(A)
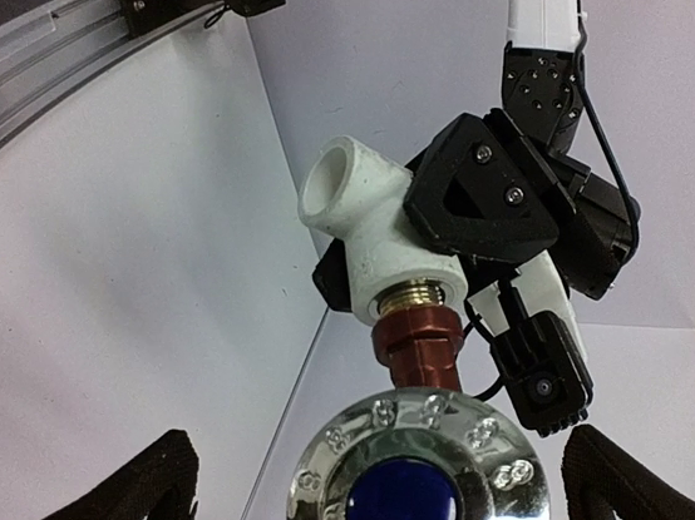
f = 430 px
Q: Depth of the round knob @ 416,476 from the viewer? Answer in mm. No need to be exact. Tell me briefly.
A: The camera is 75 mm from the round knob @ 416,476.
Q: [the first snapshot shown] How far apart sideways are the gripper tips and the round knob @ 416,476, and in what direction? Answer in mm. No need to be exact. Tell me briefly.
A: 5 mm to the right.
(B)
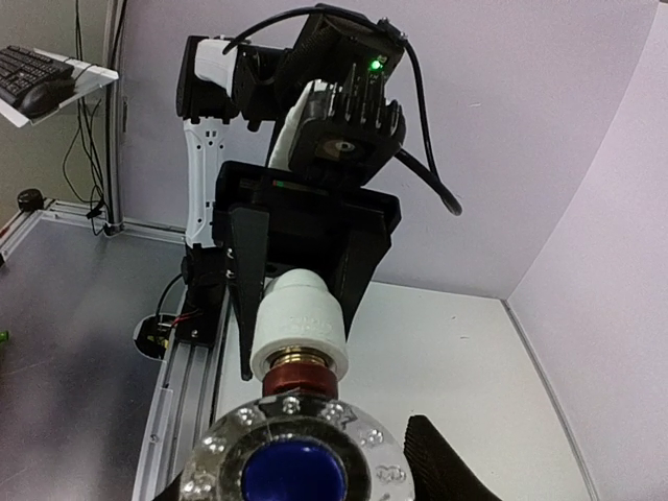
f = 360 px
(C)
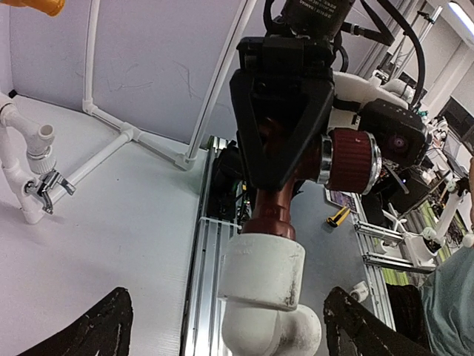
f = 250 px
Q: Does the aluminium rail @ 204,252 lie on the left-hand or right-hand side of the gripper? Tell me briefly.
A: Confirmed: left.
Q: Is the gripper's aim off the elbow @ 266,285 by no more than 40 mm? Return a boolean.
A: True
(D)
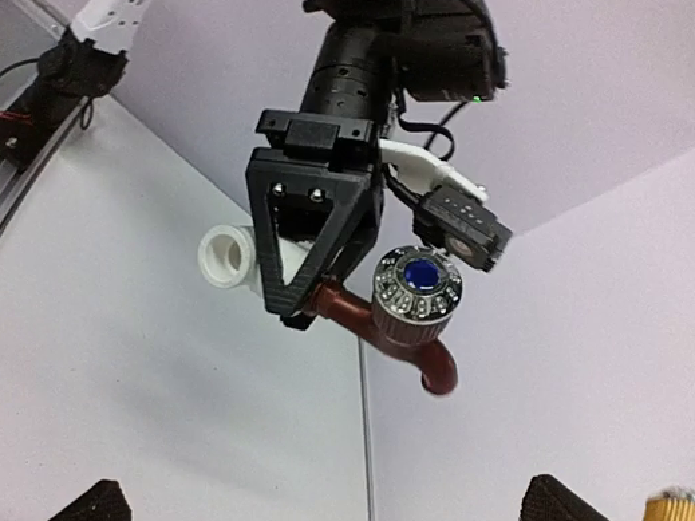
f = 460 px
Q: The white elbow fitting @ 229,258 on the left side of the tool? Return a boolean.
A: True
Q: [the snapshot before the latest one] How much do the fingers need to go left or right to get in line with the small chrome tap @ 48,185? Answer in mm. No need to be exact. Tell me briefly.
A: Should be 289 mm to the left.
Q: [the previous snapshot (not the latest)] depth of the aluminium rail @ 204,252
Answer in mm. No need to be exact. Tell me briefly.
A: Estimated at 518 mm.
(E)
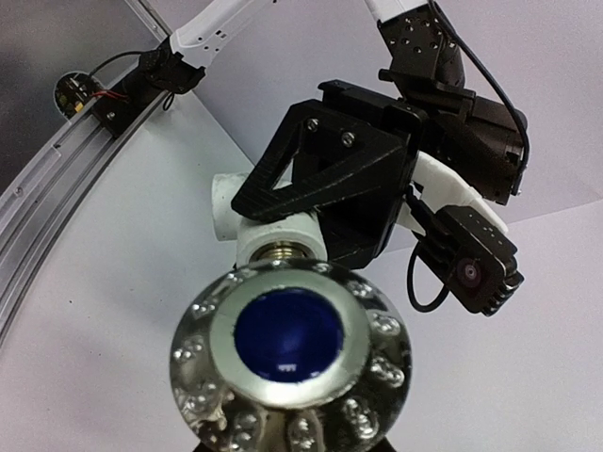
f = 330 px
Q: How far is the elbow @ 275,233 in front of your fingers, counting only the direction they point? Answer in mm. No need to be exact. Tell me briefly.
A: Roughly 47 mm.
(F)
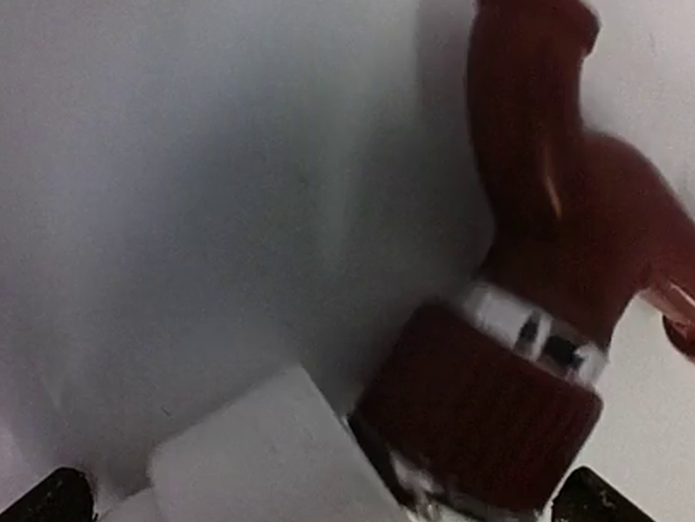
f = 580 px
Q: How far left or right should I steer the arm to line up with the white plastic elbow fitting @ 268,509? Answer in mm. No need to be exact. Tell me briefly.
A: Probably 9 mm to the left.
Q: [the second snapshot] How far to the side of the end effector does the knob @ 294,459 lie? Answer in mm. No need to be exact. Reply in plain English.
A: 9 mm to the left to line up with the knob @ 294,459.
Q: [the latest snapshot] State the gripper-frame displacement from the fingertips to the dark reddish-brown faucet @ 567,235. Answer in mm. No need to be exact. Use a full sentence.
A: 38 mm to the right, 45 mm up and 17 mm forward to get there.
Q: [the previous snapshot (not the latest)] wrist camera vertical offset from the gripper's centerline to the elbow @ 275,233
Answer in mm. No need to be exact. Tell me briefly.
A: I'd say 31 mm up.
